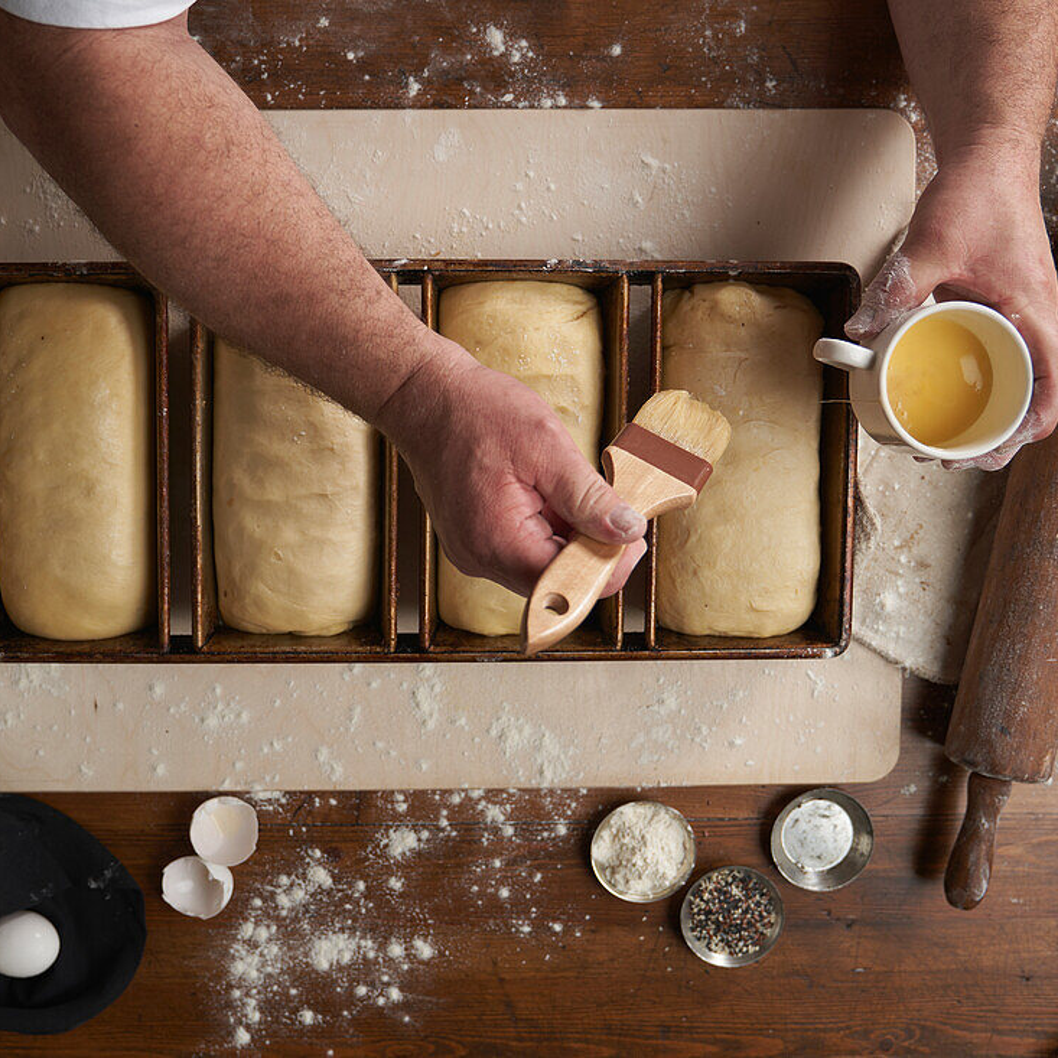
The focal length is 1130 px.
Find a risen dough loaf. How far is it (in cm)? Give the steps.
Position in the image: (72, 458)
Edge pixels: (67, 283), (80, 635)
Size in the image = √((80 − 67)² + (635 − 283)²) = 352 px
Actual size ≈ 21.6 cm
Depth = focal length × actual size / size in the image = 1130 × 21.6 / 352 = 69.3 cm
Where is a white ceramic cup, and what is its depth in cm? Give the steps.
Position in the image: (878, 380)
Edge pixels: (813, 354), (1031, 383)
Size in the image = √((1031 − 813)² + (383 − 354)²) = 220 px
Actual size ≈ 11.9 cm
Depth = focal length × actual size / size in the image = 1130 × 11.9 / 220 = 61.1 cm
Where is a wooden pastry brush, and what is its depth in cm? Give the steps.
Position in the image: (644, 485)
Edge pixels: (527, 653), (702, 406)
Size in the image = √((702 − 527)² + (653 − 406)²) = 303 px
Actual size ≈ 15.3 cm
Depth = focal length × actual size / size in the image = 1130 × 15.3 / 303 = 57.1 cm
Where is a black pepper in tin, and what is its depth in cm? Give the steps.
Position in the image: (732, 917)
Edge pixels: (686, 943), (777, 889)
Size in the image = √((777 − 686)² + (943 − 889)²) = 106 px
Actual size ≈ 7.4 cm
Depth = focal length × actual size / size in the image = 1130 × 7.4 / 106 = 78.9 cm
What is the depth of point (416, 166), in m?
0.760
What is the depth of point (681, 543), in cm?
70.7
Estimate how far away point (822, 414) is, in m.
0.706
